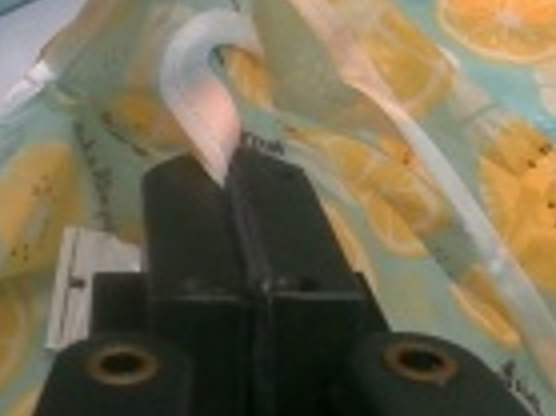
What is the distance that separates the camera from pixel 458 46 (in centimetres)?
31.6

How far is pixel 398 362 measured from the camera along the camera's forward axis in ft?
0.250

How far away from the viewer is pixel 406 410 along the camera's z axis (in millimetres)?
69

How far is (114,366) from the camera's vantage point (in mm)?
73

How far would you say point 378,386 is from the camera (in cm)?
7.2
